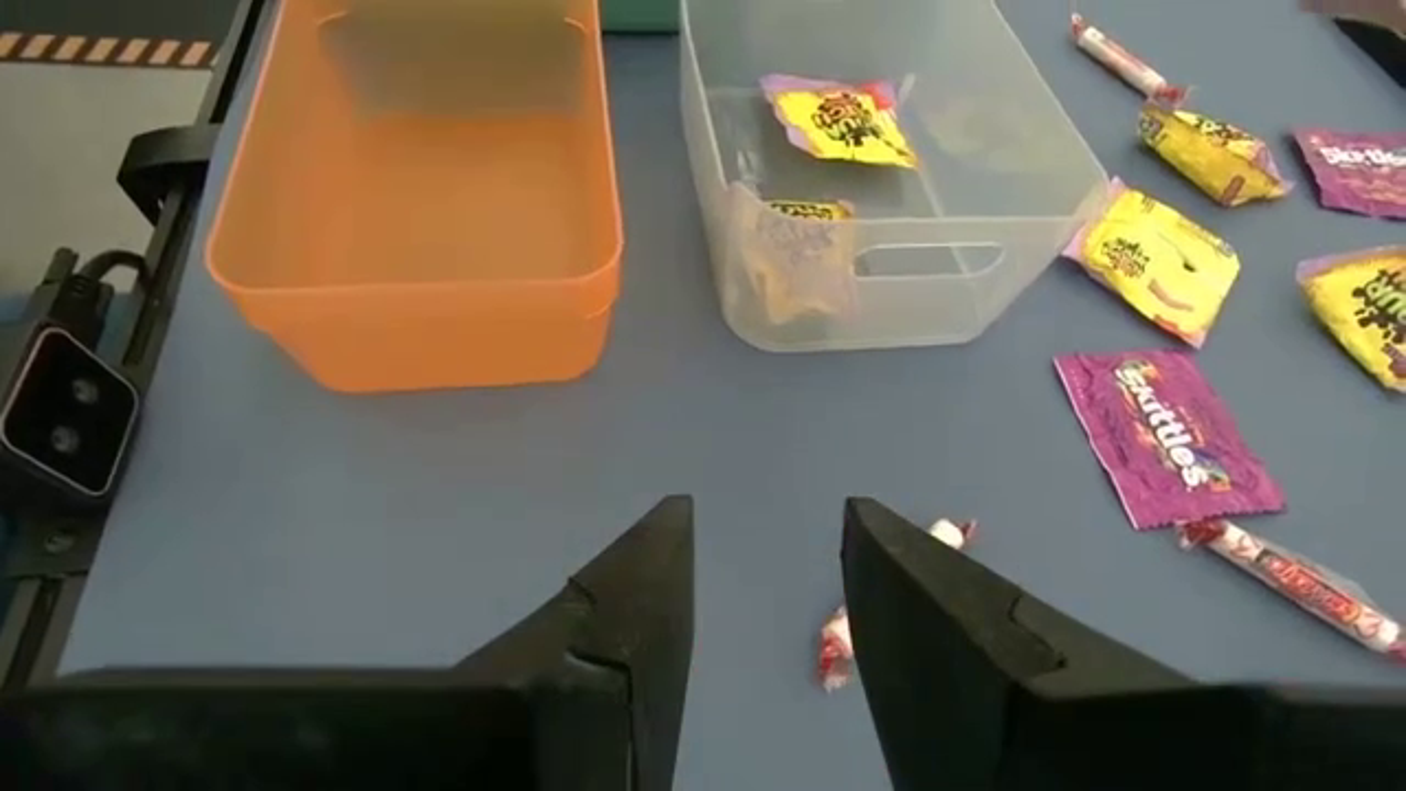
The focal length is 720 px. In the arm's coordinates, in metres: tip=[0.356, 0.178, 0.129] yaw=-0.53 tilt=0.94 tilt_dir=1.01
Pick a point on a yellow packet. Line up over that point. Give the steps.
Yellow packet: pixel (1218, 154)
Going straight down, the gripper lands at: (723, 697)
Offset right in the picture ≈ 0.268 m
Offset up in the picture ≈ 0.274 m
Picture right, in the arm's axes = (cos(yaw), sin(yaw)) = (cos(-0.53), sin(-0.53)) = (0.863, -0.506)
Picture up, in the arm's axes = (-sin(yaw), cos(yaw)) = (0.506, 0.863)
Move = offset right * picture right + offset up * picture up = 0.268 * (0.863, -0.506) + 0.274 * (0.506, 0.863) = (0.370, 0.101) m
New position = tip + move = (0.356, 0.178) + (0.370, 0.101) = (0.726, 0.279) m
Distance to move = sqrt(0.370^2 + 0.101^2) = 0.384 m
Lined up to begin with (within 0.02 m)? 0.384 >= 0.02, so no
